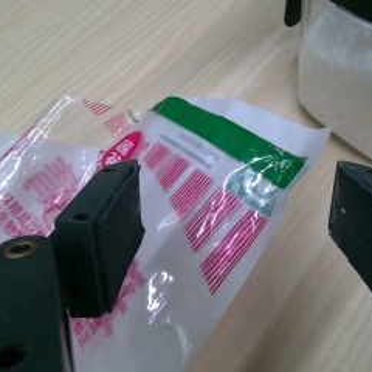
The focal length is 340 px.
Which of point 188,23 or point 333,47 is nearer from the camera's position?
point 333,47

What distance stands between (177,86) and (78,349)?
157 mm

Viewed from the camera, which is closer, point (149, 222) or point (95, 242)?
point (95, 242)

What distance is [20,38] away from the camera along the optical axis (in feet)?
0.937

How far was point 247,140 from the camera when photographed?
11.8cm

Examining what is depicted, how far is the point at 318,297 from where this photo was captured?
0.423 feet

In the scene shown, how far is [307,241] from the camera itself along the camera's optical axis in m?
0.142

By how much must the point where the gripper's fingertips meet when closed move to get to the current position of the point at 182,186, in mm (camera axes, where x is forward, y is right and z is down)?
(8, -21, -7)

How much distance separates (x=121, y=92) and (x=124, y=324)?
0.157m

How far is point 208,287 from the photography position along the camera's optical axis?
0.101 metres

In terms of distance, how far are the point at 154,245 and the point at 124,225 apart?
0.098ft

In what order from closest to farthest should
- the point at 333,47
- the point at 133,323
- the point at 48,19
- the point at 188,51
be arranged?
1. the point at 133,323
2. the point at 333,47
3. the point at 188,51
4. the point at 48,19

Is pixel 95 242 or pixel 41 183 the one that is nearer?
pixel 95 242

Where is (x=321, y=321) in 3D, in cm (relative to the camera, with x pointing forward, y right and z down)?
(12.4, 5.2, 5.2)

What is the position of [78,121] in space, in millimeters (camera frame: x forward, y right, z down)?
(151, -46, -28)

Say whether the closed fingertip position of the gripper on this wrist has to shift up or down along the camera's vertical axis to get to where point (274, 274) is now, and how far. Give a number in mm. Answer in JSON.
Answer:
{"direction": "down", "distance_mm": 30}

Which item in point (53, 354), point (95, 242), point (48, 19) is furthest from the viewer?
point (48, 19)

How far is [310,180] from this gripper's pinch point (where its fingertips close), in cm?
6.1

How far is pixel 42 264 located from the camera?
0.219 ft

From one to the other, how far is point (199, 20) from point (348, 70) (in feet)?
0.489

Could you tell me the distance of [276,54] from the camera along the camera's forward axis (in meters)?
0.210

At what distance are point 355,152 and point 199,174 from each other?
0.293ft

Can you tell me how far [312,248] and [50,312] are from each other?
113 millimetres

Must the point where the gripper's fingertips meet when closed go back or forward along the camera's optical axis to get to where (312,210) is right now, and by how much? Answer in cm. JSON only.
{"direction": "forward", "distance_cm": 3.6}

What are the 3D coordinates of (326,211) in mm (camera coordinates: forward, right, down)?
(147, 63, 12)

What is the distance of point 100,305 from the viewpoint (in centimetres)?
7.5

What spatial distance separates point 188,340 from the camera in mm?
97
